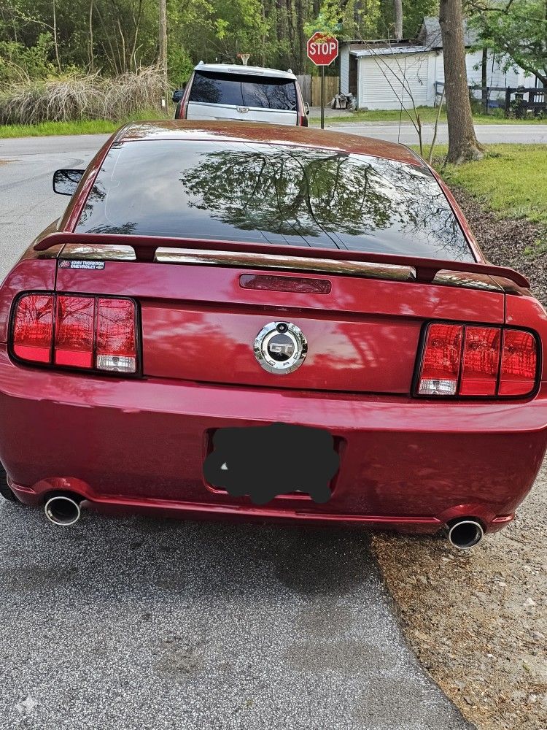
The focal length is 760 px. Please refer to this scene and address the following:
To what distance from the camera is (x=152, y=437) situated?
2.34 metres

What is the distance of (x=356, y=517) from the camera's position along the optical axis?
2492 millimetres

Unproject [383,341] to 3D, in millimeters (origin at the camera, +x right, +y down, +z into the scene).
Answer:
(342, -73, 2354)

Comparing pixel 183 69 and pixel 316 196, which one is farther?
pixel 183 69

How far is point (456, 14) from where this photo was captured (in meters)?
13.9

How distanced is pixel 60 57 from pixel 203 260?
38.6 m

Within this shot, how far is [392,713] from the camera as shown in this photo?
220 centimetres

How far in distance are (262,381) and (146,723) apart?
102cm

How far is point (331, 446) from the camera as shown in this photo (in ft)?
7.68

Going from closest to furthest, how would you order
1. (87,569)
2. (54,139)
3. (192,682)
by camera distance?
(192,682) → (87,569) → (54,139)

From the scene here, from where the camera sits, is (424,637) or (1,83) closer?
(424,637)

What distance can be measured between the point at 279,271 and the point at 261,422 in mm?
460

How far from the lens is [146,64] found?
127 feet

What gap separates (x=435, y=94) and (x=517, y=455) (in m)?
45.4

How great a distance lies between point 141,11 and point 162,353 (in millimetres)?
38777

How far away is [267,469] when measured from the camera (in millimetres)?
2385

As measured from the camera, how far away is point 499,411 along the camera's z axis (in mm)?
2416

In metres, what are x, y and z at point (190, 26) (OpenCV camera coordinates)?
(-5.87, -23.97, 53.91)

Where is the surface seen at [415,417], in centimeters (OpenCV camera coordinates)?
(44, 16, 236)

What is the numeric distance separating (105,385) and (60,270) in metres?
0.39

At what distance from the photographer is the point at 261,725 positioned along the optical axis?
6.98 feet

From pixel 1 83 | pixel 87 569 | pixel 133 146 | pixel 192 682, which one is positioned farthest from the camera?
pixel 1 83
